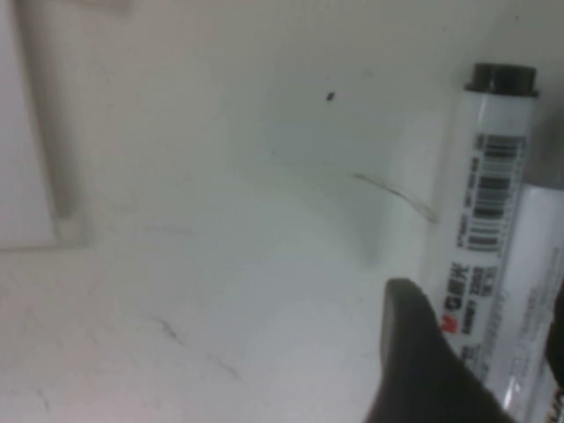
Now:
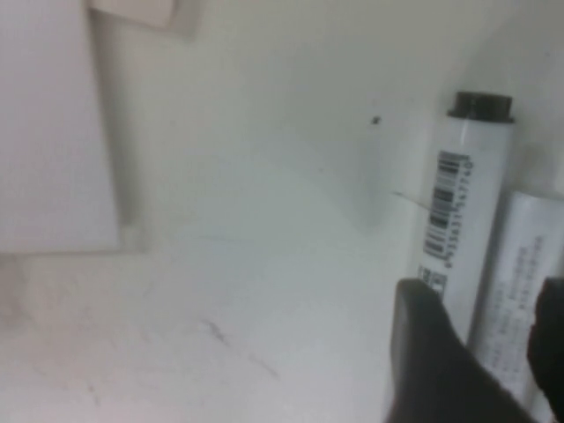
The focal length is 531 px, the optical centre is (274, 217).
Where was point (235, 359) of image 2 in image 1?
[191, 358]
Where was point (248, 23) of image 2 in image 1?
out of view
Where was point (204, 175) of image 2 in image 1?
[145, 162]
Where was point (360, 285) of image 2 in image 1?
[321, 277]
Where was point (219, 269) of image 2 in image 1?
[168, 263]
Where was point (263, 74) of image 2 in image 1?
[203, 49]
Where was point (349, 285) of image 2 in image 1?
[309, 279]
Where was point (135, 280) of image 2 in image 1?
[78, 276]
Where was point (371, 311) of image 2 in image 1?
[334, 306]
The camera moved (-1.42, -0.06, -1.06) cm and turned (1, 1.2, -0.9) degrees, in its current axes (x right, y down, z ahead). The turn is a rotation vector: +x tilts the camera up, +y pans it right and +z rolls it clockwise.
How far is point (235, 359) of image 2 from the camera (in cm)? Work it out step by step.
Same point in image 1: (191, 358)
Lens distortion: small
Without the rotation = (191, 358) rotated by (-1, -1.2, 0.9) degrees = (177, 367)
Shift in x = 177 - 235 = -58 px
Pixels from centre = 177 - 274 = -97 px
Depth = (focal length × move right - pixels from centre × move ahead) / shift = (531 × (-1.42) - (-97) × (-1.06)) / (-58) = (-754.02 - 102.82) / (-58) = -856.84 / (-58) = 14.8 cm
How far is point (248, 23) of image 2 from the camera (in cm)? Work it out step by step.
Same point in image 1: out of view, so can't triangulate
Depth by eye ≈ 12.1 cm
